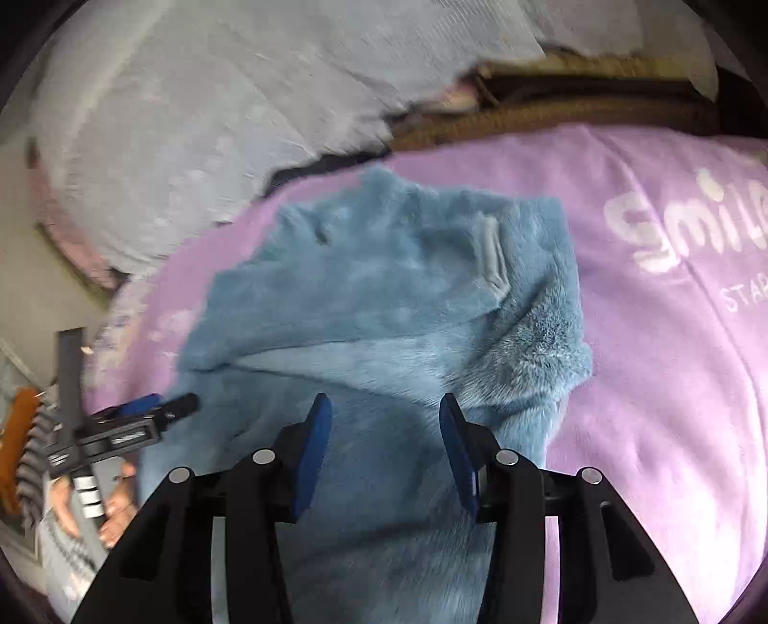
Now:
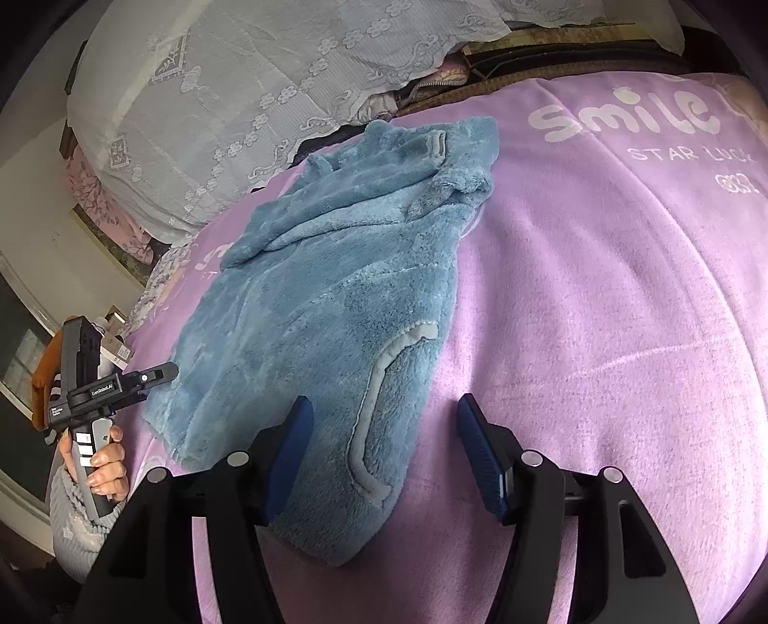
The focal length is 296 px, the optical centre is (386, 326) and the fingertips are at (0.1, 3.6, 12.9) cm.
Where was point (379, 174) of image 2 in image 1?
[398, 292]
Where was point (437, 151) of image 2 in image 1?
[496, 269]
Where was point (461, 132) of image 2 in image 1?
[524, 227]
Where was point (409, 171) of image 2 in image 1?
[455, 307]
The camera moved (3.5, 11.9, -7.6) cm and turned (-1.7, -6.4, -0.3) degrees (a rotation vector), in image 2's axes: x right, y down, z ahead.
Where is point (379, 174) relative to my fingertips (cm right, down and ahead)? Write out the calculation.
Match in image 1: (398, 292)
Lens distortion: too large to triangulate
Depth ≈ 25.7 cm
Right of the camera ≈ -0.6 cm
Down from the camera ≈ -14.5 cm
From the fingertips = (right, down, depth) − fingertips = (-0.6, -14.5, 25.7) − (0.1, 3.6, 12.9) = (-0.7, -18.1, 12.8) cm
Between the fingers? no
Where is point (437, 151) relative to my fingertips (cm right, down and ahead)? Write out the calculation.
Match in image 1: (496, 269)
Lens distortion: too large to triangulate
Depth ≈ 22.3 cm
Right of the camera ≈ 4.5 cm
Down from the camera ≈ -15.3 cm
From the fingertips = (right, down, depth) − fingertips = (4.5, -15.3, 22.3) − (0.1, 3.6, 12.9) = (4.4, -18.9, 9.4) cm
Between the fingers? no
